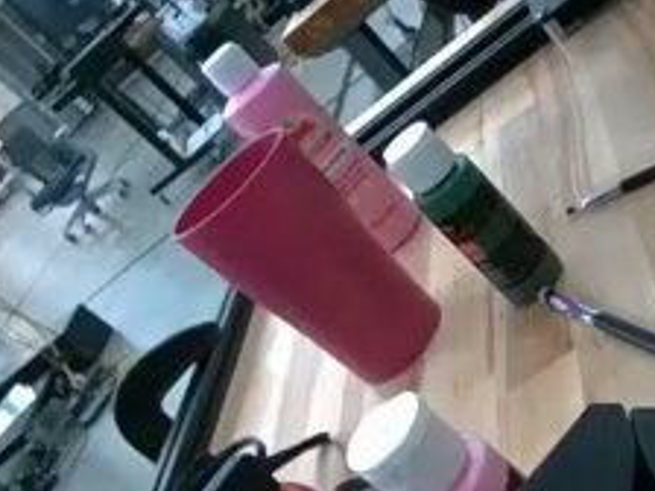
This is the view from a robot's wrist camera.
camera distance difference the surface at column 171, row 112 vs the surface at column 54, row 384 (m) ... 1.7
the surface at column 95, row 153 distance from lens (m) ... 5.9
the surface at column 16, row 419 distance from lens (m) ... 4.1
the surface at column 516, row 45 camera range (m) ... 0.7
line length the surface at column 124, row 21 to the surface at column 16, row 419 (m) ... 2.5
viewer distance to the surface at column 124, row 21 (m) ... 5.7
